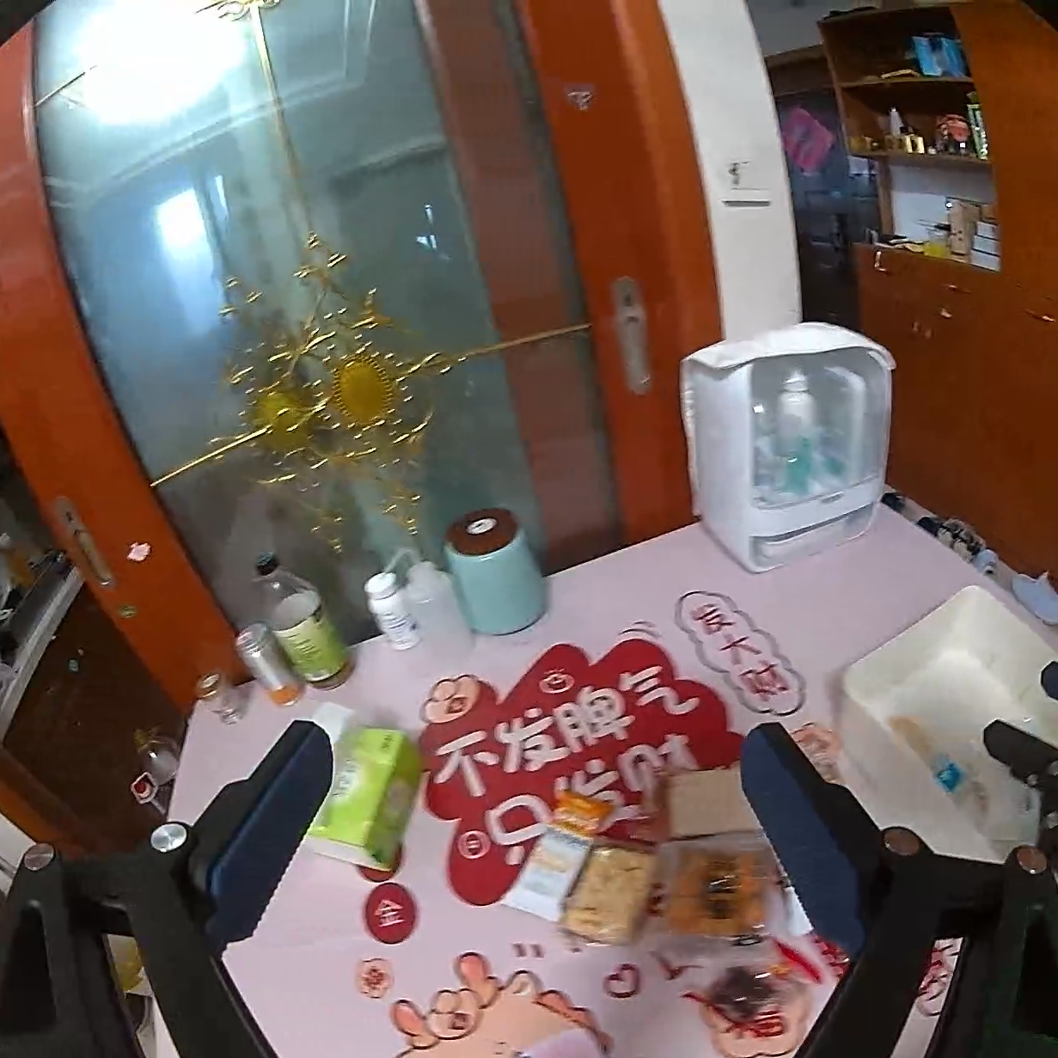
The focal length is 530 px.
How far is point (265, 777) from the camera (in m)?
0.085
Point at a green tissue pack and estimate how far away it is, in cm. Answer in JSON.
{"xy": [366, 800], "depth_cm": 44.4}
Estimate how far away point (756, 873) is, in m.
0.345
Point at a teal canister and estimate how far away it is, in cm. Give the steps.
Location: (491, 577)
Edges: (471, 512), (517, 631)
Apparent span = √((517 − 471)² + (631 − 512)²) = 128 px
Real span ≈ 16.2 cm
Distance from the camera = focal length × real span ÷ apparent span = 530 × 16.2 ÷ 128 = 67.1 cm
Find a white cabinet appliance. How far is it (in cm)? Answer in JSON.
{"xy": [783, 448], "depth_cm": 59.8}
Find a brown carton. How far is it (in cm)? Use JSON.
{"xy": [710, 800], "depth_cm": 40.8}
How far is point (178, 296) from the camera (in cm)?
45.4
